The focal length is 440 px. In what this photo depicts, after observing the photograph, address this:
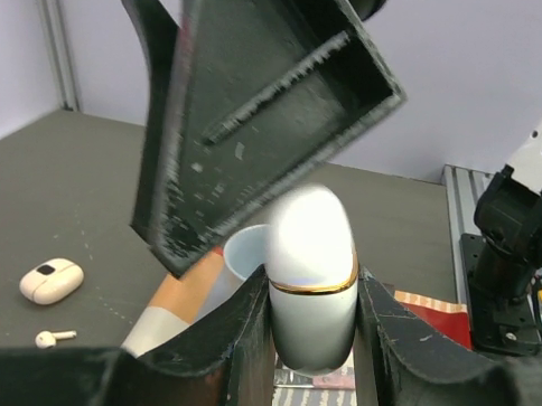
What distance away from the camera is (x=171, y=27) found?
0.700ft

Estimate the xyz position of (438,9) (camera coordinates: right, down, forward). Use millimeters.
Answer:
(252, -291, 642)

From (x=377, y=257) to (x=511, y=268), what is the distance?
157 mm

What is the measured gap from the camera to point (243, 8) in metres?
0.12

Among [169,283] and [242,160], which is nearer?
[242,160]

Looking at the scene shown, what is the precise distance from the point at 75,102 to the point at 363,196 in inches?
23.76

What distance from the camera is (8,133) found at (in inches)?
29.93

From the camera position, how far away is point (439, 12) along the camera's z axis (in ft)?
2.11

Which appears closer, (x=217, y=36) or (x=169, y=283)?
(x=217, y=36)

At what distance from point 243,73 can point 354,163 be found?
705 millimetres

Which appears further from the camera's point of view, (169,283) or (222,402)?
(169,283)

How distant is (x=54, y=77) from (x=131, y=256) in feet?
1.70

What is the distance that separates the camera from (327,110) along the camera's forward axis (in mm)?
128

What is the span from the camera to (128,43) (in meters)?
0.81

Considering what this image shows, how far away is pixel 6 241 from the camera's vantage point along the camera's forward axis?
529 mm

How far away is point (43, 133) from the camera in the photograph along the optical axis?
76.3 centimetres

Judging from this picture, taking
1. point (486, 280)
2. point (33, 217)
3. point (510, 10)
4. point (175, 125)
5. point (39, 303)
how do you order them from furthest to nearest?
point (510, 10) → point (33, 217) → point (486, 280) → point (39, 303) → point (175, 125)

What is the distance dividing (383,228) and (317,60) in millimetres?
506

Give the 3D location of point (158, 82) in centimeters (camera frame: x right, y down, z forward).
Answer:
(-5.2, -5.6, 21.1)

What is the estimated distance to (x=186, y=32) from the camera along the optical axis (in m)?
0.11

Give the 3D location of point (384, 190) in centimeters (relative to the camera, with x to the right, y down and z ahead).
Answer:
(18.1, -1.9, 68.2)

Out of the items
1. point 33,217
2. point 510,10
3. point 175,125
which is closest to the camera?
point 175,125

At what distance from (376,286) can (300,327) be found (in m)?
0.03
